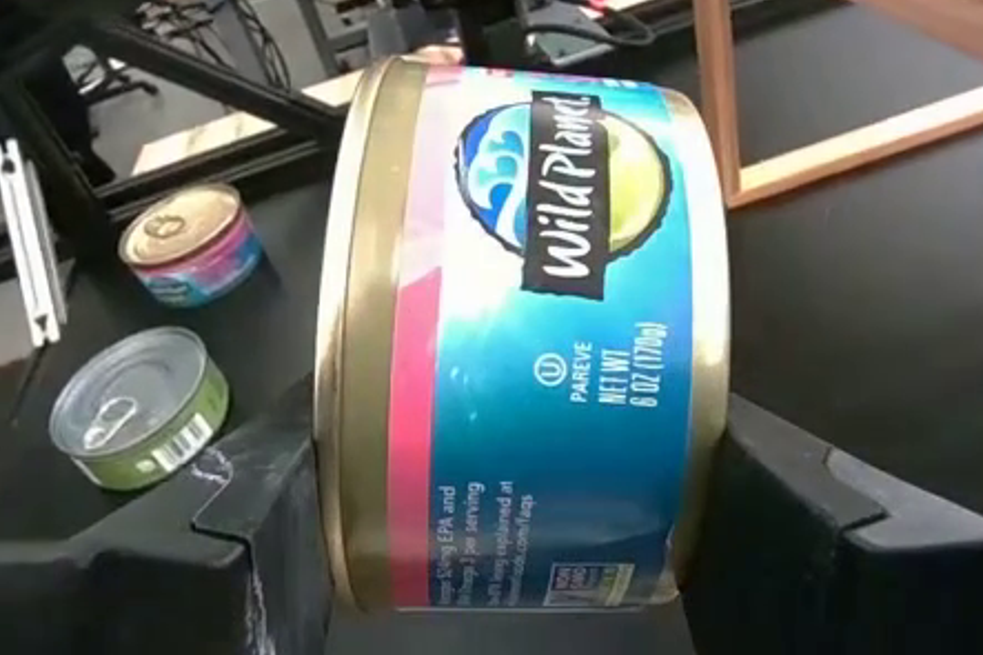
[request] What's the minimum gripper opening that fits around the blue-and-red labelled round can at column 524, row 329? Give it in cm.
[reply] 4.6 cm.
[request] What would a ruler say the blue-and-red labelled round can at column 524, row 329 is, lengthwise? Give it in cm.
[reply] 6.8 cm.
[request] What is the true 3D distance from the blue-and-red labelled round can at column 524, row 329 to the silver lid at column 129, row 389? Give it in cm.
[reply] 34.8 cm.
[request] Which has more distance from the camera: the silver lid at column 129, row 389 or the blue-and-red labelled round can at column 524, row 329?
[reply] The silver lid.
